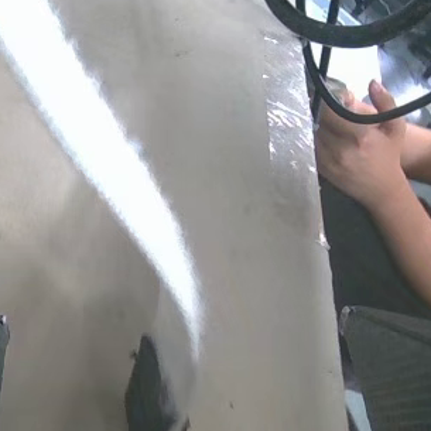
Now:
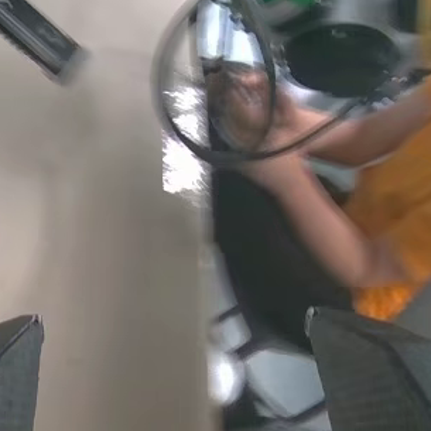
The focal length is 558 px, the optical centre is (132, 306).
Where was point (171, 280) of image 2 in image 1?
[286, 242]
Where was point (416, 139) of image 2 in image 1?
out of view
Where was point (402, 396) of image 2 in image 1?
on the gripper
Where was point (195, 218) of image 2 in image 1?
[310, 174]
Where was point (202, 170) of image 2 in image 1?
[315, 123]
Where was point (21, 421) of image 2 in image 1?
on the gripper
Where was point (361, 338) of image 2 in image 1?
on the gripper
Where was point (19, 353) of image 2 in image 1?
on the gripper
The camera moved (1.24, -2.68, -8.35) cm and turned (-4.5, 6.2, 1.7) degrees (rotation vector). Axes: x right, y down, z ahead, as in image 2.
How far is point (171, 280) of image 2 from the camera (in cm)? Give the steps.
Match in image 1: (286, 242)
Lens distortion: small
Without the rotation = (286, 242) rotated by (4.5, -6.2, -1.7) degrees = (222, 195)
Shift in y = 195 − 280 = -85 px
Pixels from centre = 195 − 306 = -111 px
Depth = (focal length × move down − pixels from centre × move ahead) ÷ shift = (558 × (-2.68) − (-111) × (-8.35)) ÷ (-85) = (-1495.44 − 926.85) ÷ (-85) = -2422.29 ÷ (-85) = 28.5 cm
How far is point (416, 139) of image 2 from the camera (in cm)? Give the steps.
Match in image 1: out of view, so can't triangulate
Depth by eye ≈ 92.9 cm
